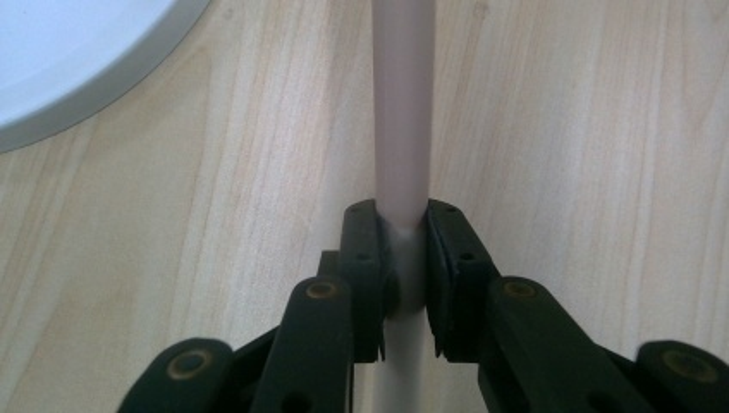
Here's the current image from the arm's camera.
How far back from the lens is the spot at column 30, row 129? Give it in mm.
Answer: about 112 millimeters
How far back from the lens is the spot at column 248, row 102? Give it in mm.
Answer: about 122 millimeters
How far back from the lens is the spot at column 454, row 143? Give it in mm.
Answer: about 124 millimeters
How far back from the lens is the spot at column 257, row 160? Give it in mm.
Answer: about 120 millimeters
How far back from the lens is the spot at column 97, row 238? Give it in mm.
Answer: about 116 millimeters
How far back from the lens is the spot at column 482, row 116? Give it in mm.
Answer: about 125 millimeters
